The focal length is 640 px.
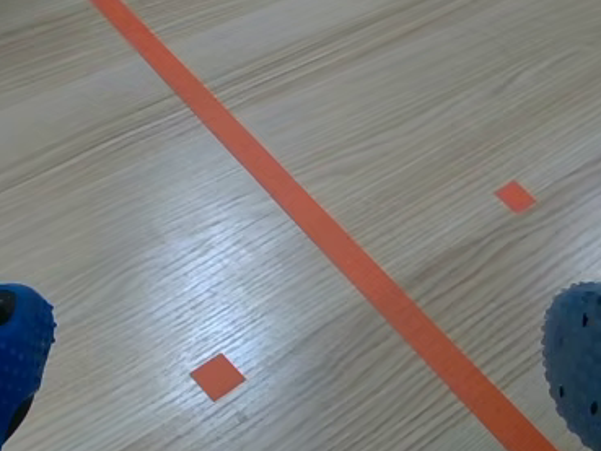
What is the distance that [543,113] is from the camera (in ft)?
1.50

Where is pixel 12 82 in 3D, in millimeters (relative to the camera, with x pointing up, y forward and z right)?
(97, 427, -195)

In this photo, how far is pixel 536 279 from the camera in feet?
1.21

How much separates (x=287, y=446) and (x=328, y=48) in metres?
0.30

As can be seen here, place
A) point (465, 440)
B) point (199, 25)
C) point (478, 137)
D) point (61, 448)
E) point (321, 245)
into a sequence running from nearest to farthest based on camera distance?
point (61, 448), point (465, 440), point (321, 245), point (478, 137), point (199, 25)

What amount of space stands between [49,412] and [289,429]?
0.11m

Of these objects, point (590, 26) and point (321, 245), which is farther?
point (590, 26)

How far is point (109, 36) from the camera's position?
46.5 centimetres

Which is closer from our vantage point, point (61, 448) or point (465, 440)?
point (61, 448)

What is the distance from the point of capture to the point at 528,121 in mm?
450

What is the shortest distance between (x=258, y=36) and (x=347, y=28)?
6.8 cm

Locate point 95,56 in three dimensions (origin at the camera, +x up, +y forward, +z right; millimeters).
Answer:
(119, 451, -144)

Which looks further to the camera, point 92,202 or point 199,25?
point 199,25

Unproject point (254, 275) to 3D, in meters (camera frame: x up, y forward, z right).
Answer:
(-0.028, 0.348, -0.025)

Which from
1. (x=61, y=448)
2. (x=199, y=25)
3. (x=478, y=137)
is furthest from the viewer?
(x=199, y=25)

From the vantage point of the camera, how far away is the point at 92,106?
0.42m

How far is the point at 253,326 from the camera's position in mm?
328

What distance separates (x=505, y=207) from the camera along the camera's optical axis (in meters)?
0.40

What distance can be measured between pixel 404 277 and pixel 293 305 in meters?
0.07

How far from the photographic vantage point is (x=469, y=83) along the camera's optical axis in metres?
0.47

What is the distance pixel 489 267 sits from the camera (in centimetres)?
36.9

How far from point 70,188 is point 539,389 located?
0.28 meters

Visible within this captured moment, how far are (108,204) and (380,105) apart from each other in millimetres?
194
